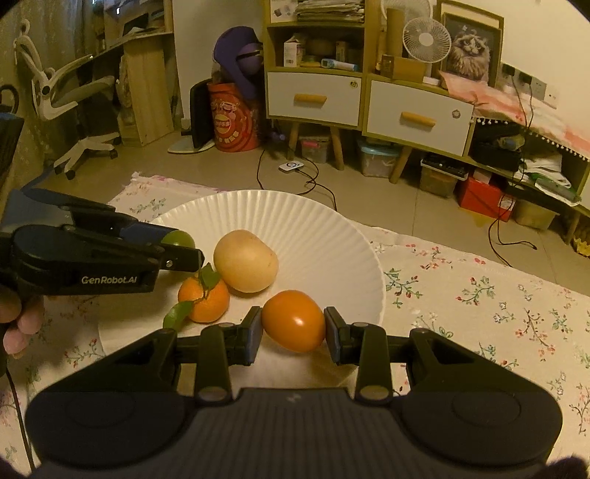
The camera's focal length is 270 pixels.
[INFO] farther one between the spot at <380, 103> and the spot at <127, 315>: the spot at <380, 103>
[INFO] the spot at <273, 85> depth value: 922 millimetres
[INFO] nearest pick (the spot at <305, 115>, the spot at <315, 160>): the spot at <305, 115>
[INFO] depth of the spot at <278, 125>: 1085 millimetres
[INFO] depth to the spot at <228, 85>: 1028 millimetres
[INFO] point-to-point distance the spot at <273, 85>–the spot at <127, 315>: 1018 millimetres
